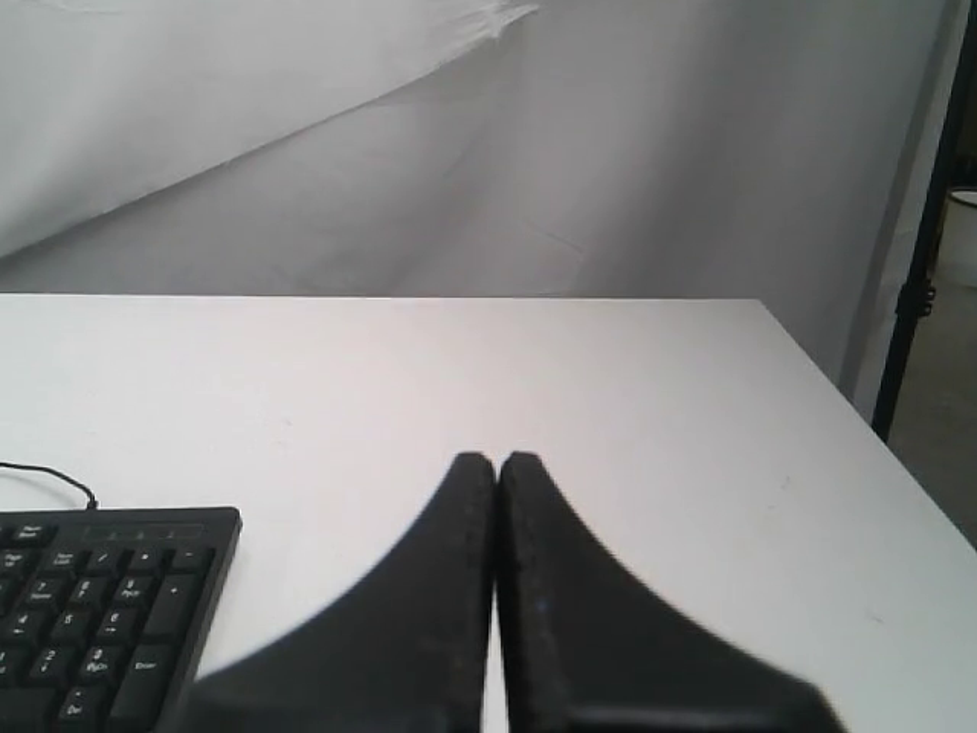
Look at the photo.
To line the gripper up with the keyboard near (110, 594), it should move 16.9 cm to the left and 15.5 cm down.
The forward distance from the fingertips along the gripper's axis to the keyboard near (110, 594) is 18.1 cm.
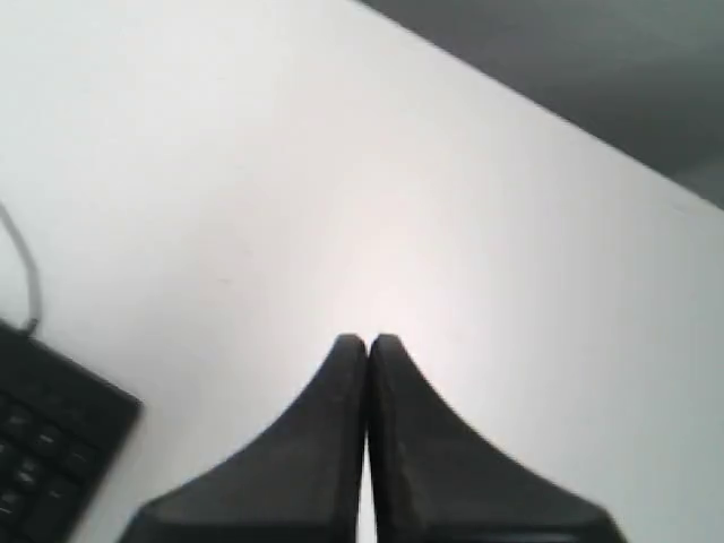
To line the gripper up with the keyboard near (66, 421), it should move 16.7 cm to the left and 12.9 cm down.
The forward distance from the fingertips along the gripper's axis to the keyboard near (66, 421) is 16.6 cm.
